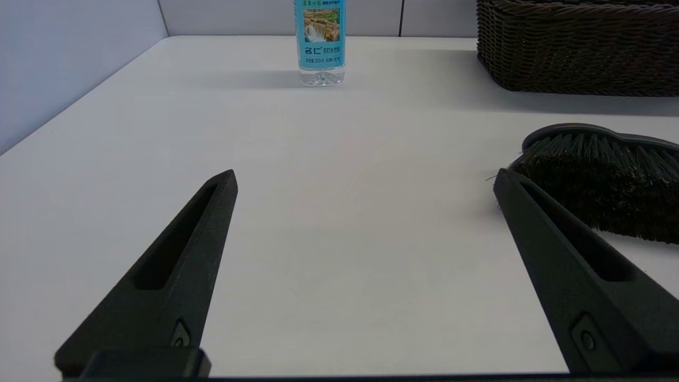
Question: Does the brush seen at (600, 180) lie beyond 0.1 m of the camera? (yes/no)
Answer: yes

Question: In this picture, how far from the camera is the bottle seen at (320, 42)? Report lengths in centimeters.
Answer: 39.2 cm

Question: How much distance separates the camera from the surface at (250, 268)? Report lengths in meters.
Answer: 0.219 m

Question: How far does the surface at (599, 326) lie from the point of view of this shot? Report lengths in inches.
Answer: 2.9 in

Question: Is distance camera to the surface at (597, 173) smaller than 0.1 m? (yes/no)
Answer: no

